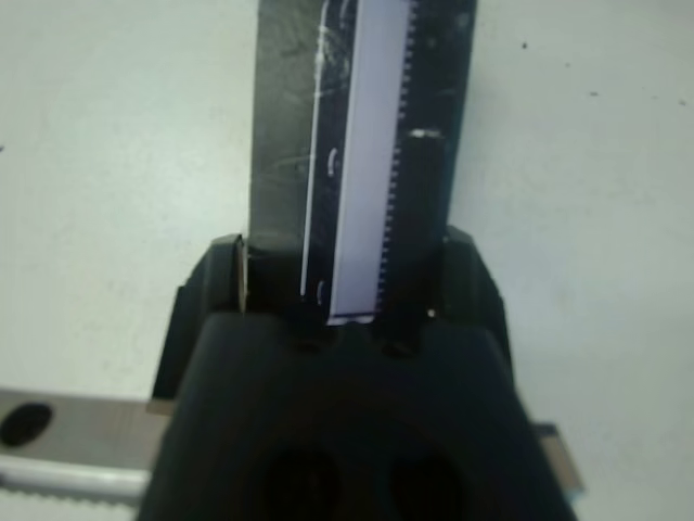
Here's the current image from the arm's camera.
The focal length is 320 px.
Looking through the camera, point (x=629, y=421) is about 12 cm away.
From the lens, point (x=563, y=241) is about 12 cm away.
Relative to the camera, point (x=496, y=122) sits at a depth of 13 cm.
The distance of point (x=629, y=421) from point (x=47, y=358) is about 24 cm.
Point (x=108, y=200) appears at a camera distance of 13 cm.
